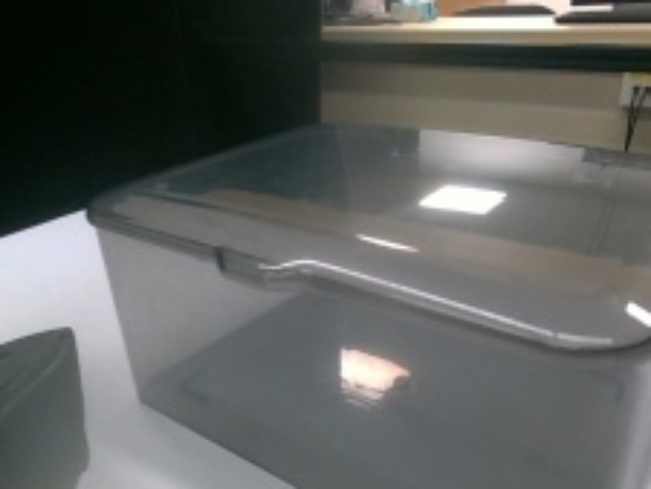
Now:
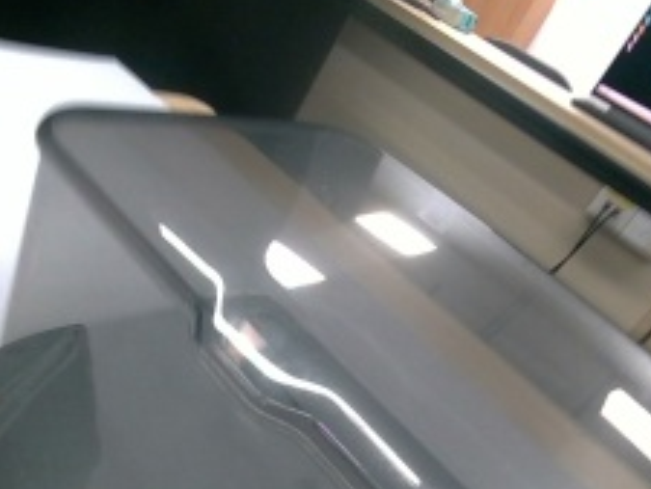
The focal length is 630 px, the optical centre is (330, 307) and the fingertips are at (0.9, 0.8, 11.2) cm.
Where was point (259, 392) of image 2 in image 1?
[263, 273]
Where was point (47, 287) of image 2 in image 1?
[154, 335]
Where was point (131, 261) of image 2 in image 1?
[175, 255]
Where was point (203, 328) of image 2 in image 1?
[224, 263]
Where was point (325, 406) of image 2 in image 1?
[310, 268]
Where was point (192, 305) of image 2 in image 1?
[214, 255]
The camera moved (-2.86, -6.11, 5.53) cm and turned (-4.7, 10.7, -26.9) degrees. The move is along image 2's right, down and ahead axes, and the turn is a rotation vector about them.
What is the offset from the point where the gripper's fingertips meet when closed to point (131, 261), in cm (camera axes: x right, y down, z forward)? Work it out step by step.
In image 1: (175, 255)
Lens distortion: small
Without the rotation = (175, 255) rotated by (4.7, -10.7, 26.9) degrees = (101, 101)
Parallax in y = 101 - 261 = -160 px
Pixels from centre = 101 - 307 = -206 px
Depth = (focal length * move down - pixels from centre * move ahead) / parallax = (630 * (-6.11) - (-206) * 5.53) / (-160) = (-3849.3 - (-1139.18)) / (-160) = -2710.12 / (-160) = 16.9 cm
Right of the camera = (x - centre x) * depth / focal length = (131 - 330) * 16.9 / 630 = -5.3 cm
Down from the camera = (y - centre y) * depth / focal length = (261 - 307) * 16.9 / 630 = -1.2 cm
From the fingertips = (right, down, depth) - fingertips = (-5.3, -1.2, 16.9) - (0.9, 0.8, 11.2) = (-6.2, -2.0, 5.7) cm
Between the fingers? no
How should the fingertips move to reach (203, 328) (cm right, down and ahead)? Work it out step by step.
In image 1: (224, 263)
Lens distortion: small
Without the rotation = (224, 263) rotated by (4.7, -10.7, 26.9) degrees = (146, 135)
Parallax in y = 135 - 328 = -193 px
Pixels from centre = 135 - 307 = -172 px
Depth = (focal length * move down - pixels from centre * move ahead) / parallax = (630 * (-6.11) - (-172) * 5.53) / (-193) = (-3849.3 - (-951.16)) / (-193) = -2898.14 / (-193) = 15.0 cm
Right of the camera = (x - centre x) * depth / focal length = (203 - 330) * 15.0 / 630 = -3.0 cm
Down from the camera = (y - centre y) * depth / focal length = (328 - 307) * 15.0 / 630 = 0.5 cm
From the fingertips = (right, down, depth) - fingertips = (-3.0, 0.5, 15.0) - (0.9, 0.8, 11.2) = (-3.9, -0.3, 3.8) cm
Between the fingers? no
